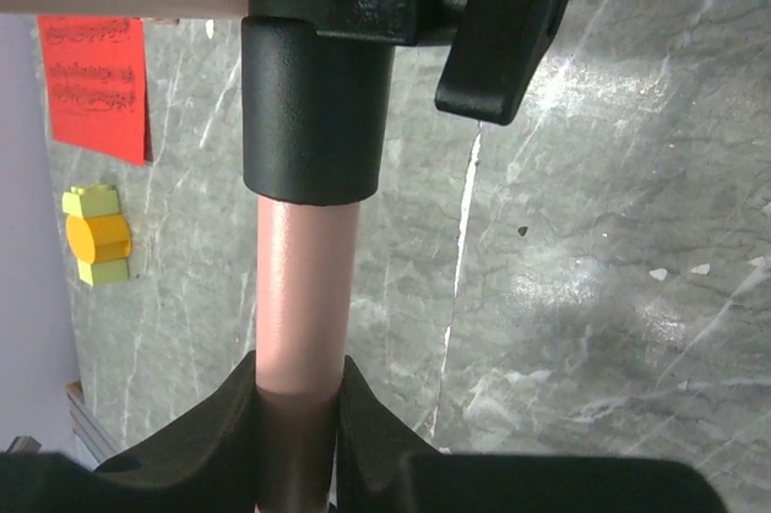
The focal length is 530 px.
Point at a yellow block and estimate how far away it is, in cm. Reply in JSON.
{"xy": [106, 272], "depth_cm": 45.4}
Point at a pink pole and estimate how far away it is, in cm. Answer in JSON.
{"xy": [308, 233], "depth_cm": 8.3}
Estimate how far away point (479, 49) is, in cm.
7.1
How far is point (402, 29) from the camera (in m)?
0.069
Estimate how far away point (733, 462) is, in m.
0.157
